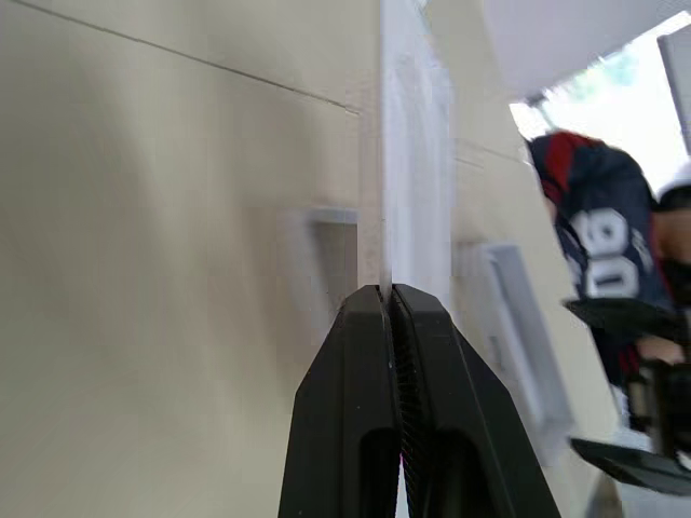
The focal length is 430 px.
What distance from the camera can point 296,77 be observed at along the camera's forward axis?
254 mm

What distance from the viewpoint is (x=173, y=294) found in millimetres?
158

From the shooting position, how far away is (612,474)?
229 mm

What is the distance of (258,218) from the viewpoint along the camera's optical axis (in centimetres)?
19.9

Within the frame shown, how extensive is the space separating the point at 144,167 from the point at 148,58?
0.053 meters

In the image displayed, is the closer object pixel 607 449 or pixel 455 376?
pixel 455 376

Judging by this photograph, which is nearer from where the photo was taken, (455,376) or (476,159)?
(455,376)

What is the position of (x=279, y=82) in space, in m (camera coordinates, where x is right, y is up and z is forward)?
(-0.038, 0.101, 0.241)

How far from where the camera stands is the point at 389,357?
0.066m

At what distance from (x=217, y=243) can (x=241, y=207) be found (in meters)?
0.023

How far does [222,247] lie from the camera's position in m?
0.181

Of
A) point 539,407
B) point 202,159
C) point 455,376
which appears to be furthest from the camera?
point 539,407

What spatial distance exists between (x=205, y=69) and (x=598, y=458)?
0.287 meters

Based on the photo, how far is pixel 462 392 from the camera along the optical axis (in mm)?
62

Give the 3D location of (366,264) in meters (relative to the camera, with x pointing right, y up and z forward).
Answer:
(0.005, -0.001, 0.098)

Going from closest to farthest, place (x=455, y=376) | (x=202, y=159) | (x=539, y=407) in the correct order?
(x=455, y=376) < (x=202, y=159) < (x=539, y=407)

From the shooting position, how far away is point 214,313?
168mm

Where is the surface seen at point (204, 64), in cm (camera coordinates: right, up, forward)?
(-6.8, 9.5, 20.3)

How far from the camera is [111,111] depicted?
0.526 feet

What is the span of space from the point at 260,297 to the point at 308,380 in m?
0.126

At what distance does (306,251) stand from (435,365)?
5.96 inches

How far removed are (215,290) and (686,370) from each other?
0.902 ft
